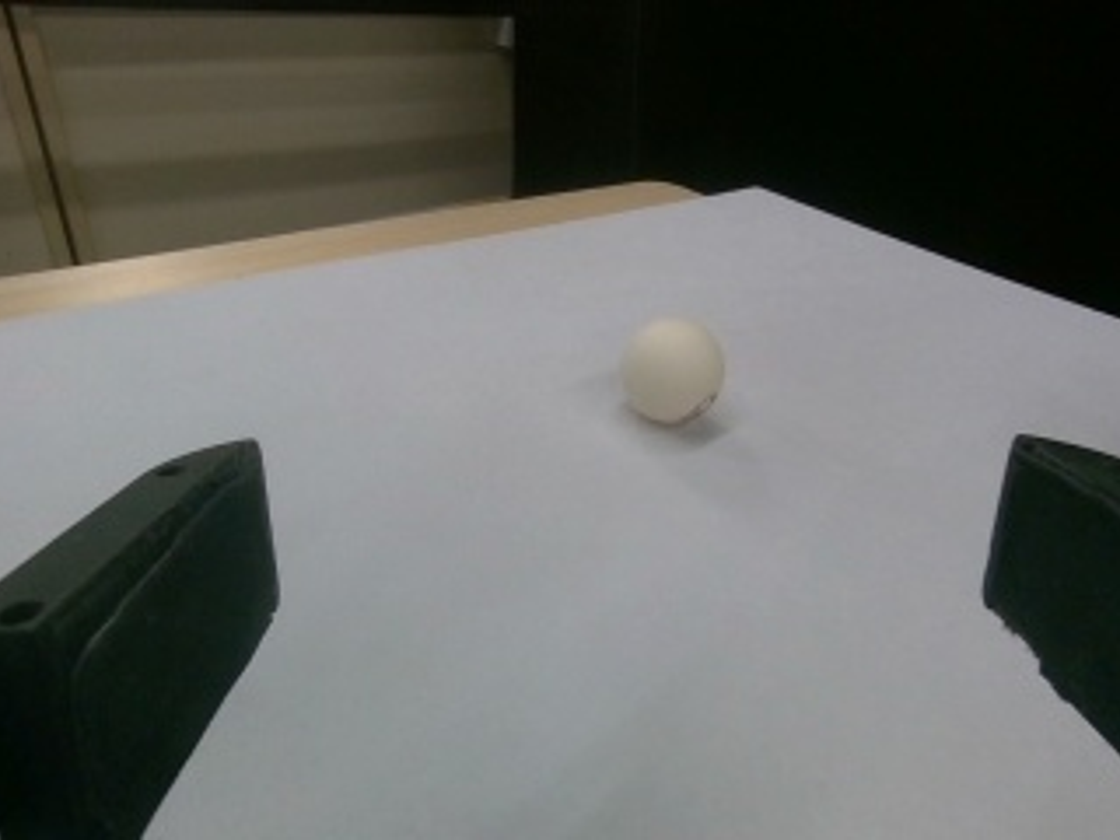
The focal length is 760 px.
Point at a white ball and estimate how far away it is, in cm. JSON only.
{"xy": [673, 355], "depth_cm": 27.4}
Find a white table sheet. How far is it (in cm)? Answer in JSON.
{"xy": [638, 631], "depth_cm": 20.8}
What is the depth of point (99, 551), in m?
0.062
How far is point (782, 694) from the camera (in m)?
0.195
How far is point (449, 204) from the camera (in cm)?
167.0
